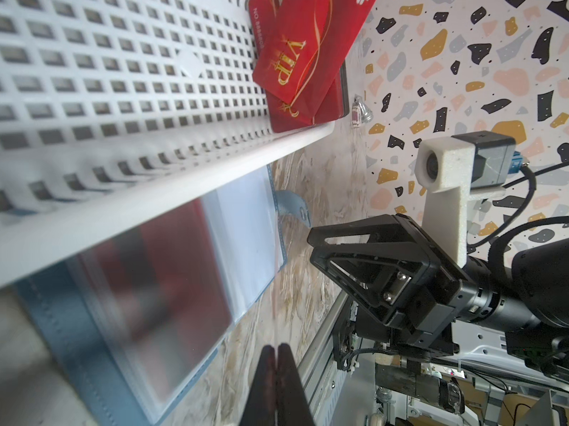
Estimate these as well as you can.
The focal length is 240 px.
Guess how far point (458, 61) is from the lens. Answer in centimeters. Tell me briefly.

Close to 58.7 centimetres.

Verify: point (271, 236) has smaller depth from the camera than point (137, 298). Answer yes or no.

No.

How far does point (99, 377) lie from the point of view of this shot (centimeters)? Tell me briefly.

Around 8.5 centimetres.

